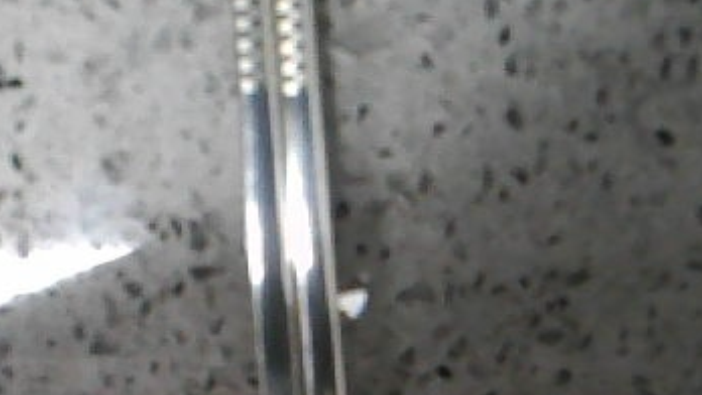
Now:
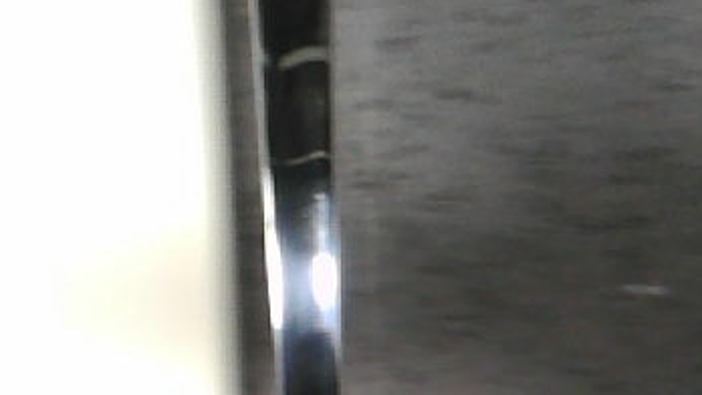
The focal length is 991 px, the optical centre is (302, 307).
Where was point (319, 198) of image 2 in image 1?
moved
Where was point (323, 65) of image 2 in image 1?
moved
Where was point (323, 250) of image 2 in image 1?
moved
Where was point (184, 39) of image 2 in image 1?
out of view
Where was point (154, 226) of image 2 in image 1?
out of view
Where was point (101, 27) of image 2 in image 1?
out of view
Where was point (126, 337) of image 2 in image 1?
out of view
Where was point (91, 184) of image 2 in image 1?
out of view
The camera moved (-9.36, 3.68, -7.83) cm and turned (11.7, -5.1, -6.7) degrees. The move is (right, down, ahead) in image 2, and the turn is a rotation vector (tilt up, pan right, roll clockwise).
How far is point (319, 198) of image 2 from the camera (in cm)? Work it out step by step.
Match in image 1: it moved, so can't triangulate
Depth ≈ 10.0 cm
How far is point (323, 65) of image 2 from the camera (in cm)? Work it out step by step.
Match in image 1: it moved, so can't triangulate
Depth ≈ 9.7 cm
